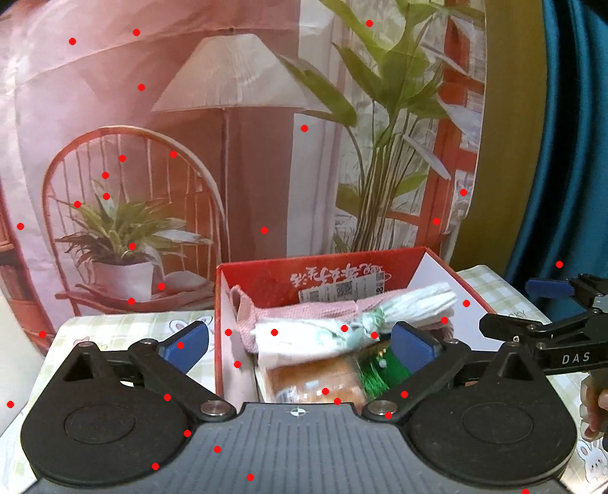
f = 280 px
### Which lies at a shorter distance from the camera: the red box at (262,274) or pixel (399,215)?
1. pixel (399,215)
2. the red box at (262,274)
2

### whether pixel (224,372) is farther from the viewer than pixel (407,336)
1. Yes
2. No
1

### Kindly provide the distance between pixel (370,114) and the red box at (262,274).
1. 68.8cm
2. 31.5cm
2

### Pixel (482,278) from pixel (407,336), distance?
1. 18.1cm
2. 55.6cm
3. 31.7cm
2

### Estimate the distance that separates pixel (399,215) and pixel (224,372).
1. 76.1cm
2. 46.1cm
2

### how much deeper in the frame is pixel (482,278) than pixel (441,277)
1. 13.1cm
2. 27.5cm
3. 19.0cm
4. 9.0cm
3

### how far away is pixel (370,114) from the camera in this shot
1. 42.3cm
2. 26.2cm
1

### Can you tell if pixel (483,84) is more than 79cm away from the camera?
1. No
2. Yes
1

